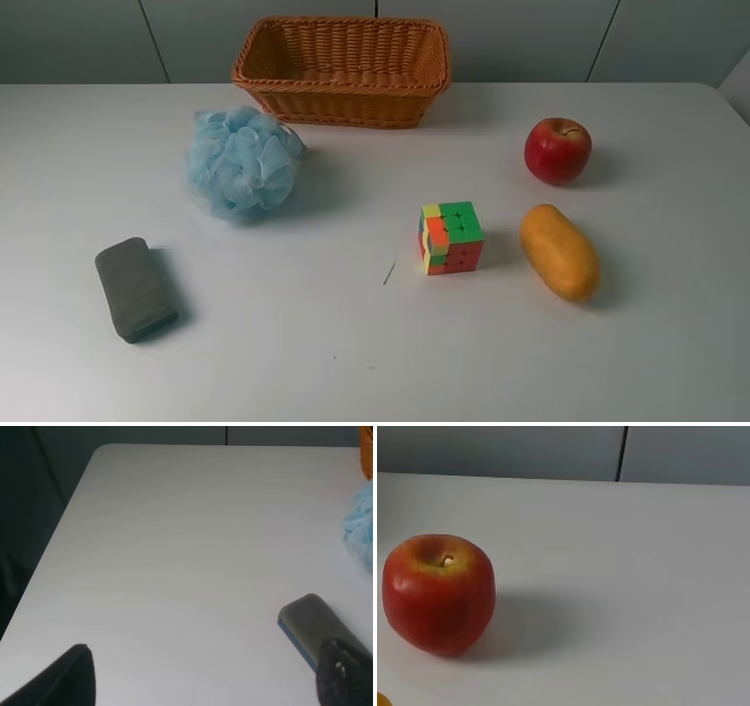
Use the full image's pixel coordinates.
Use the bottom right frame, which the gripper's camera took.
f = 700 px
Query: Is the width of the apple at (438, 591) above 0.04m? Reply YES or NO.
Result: YES
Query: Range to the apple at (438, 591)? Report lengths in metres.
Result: It's roughly 0.449m from the lens.
